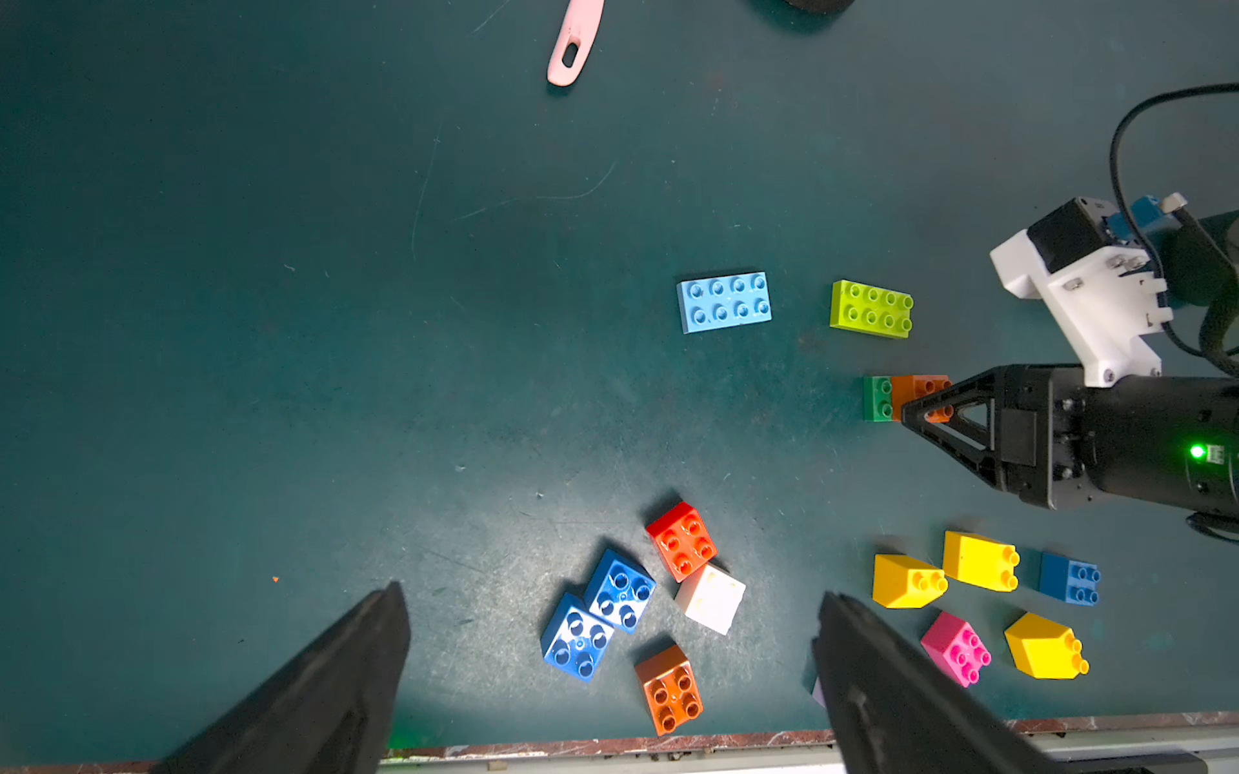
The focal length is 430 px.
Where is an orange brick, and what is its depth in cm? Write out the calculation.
Location: (668, 684)
Edges: (646, 698), (695, 681)
Apparent size = √((695 − 646)² + (698 − 681)²) = 52 px
Real size ≈ 3.2 cm
Distance = focal length × real size ÷ apparent size = 430 × 3.2 ÷ 52 = 26.5 cm
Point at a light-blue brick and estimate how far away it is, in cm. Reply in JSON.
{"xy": [720, 302], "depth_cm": 28.7}
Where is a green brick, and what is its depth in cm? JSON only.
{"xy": [866, 310], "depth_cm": 31.1}
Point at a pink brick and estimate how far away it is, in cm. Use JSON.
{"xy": [952, 646], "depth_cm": 31.4}
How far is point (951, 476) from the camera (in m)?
0.34
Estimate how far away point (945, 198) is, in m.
0.34
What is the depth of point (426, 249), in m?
0.25
